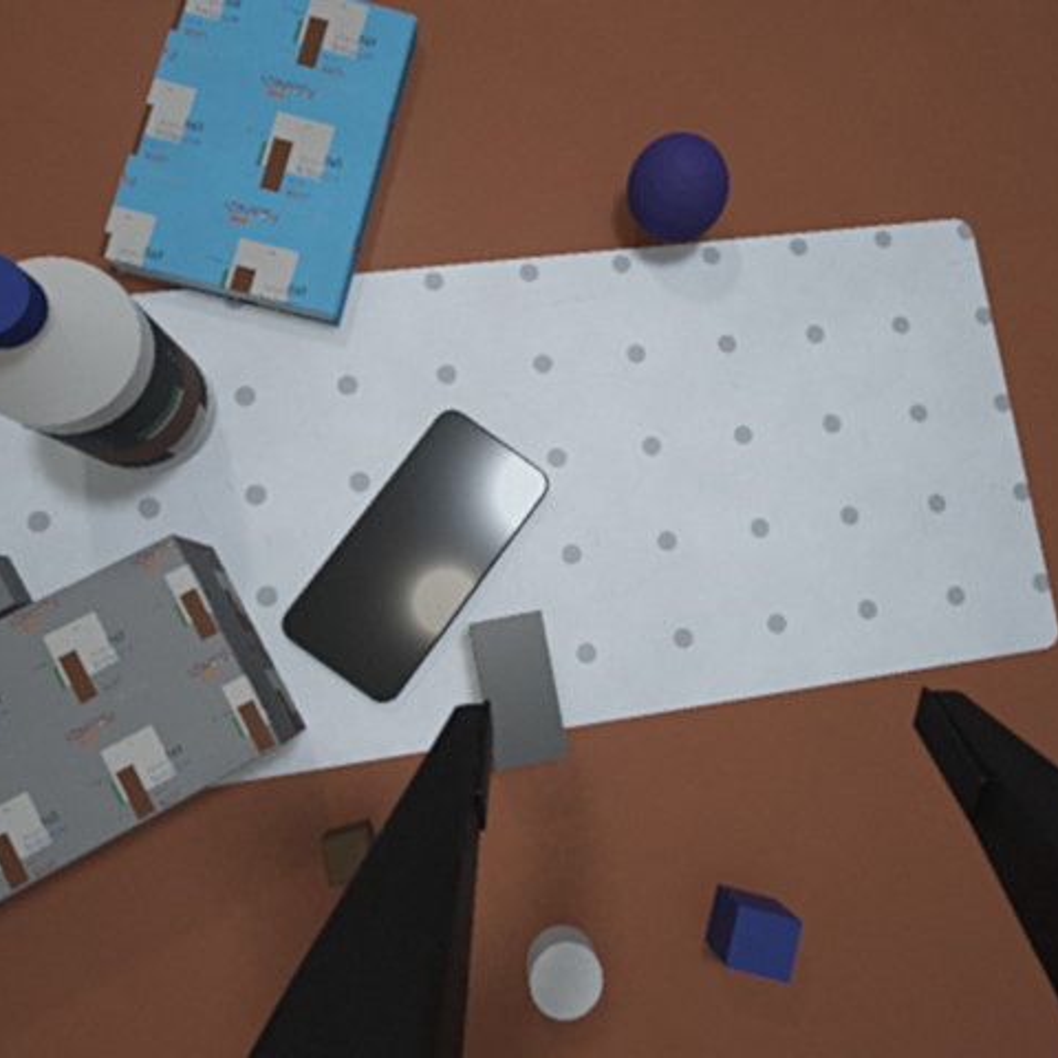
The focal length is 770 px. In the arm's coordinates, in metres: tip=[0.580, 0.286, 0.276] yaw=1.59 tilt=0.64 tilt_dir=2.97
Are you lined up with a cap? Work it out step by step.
Cap: pixel (563, 973)
Spot straight below the gripper: (550, 657)
Offset right in the picture ≈ 0.003 m
Offset up in the picture ≈ -0.150 m
Picture right, in the arm's axes = (cos(yaw), sin(yaw)) = (cos(1.59), sin(1.59)) = (-0.019, 1.000)
Picture up, in the arm's axes = (-sin(yaw), cos(yaw)) = (-1.000, -0.019)
Move = offset right × picture right + offset up × picture up = 0.003 × (-0.019, 1.000) + (-0.150) × (-1.000, -0.019) = (0.150, 0.006) m
Target = tip + move = (0.580, 0.286) + (0.150, 0.006) = (0.730, 0.292) m
Length of the move = √(0.150² + 0.006²) = 0.150 m
Lined up (within 0.02 m)? 0.150 ≥ 0.02, so no
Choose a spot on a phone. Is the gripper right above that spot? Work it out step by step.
Phone: pixel (415, 556)
Spot straight below the gripper: (550, 657)
Offset right in the picture ≈ -0.066 m
Offset up in the picture ≈ 0.053 m
Picture right, in the arm's axes = (cos(yaw), sin(yaw)) = (cos(1.59), sin(1.59)) = (-0.019, 1.000)
Picture up, in the arm's axes = (-sin(yaw), cos(yaw)) = (-1.000, -0.019)
Move = offset right × picture right + offset up × picture up = -0.066 × (-0.019, 1.000) + 0.053 × (-1.000, -0.019) = (-0.052, -0.067) m
Target = tip + move = (0.580, 0.286) + (-0.052, -0.067) = (0.528, 0.219) m
Length of the move = √((-0.052)² + (-0.067)²) = 0.085 m
Lined up (within 0.02 m)? 0.085 ≥ 0.02, so no
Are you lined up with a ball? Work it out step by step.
Ball: pixel (677, 188)
Spot straight below the gripper: (550, 657)
Offset right in the picture ≈ 0.071 m
Offset up in the picture ≈ 0.235 m
Picture right, in the arm's axes = (cos(yaw), sin(yaw)) = (cos(1.59), sin(1.59)) = (-0.019, 1.000)
Picture up, in the arm's axes = (-sin(yaw), cos(yaw)) = (-1.000, -0.019)
Move = offset right × picture right + offset up × picture up = 0.071 × (-0.019, 1.000) + 0.235 × (-1.000, -0.019) = (-0.236, 0.067) m
Target = tip + move = (0.580, 0.286) + (-0.236, 0.067) = (0.344, 0.353) m
Length of the move = √((-0.236)² + 0.067²) = 0.245 m
Lined up (within 0.02 m)? 0.245 ≥ 0.02, so no
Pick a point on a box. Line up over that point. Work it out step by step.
Box: pixel (12, 752)
Spot straight below the gripper: (550, 657)
Offset right in the picture ≈ -0.231 m
Offset up in the picture ≈ -0.031 m
Picture right, in the arm's axes = (cos(yaw), sin(yaw)) = (cos(1.59), sin(1.59)) = (-0.019, 1.000)
Picture up, in the arm's axes = (-sin(yaw), cos(yaw)) = (-1.000, -0.019)
Move = offset right × picture right + offset up × picture up = -0.231 × (-0.019, 1.000) + (-0.031) × (-1.000, -0.019) = (0.035, -0.230) m
Target = tip + move = (0.580, 0.286) + (0.035, -0.230) = (0.615, 0.056) m
Length of the move = √(0.035² + (-0.230)²) = 0.233 m
Lined up before the move (within 0.02 m)? 0.233 ≥ 0.02, so no
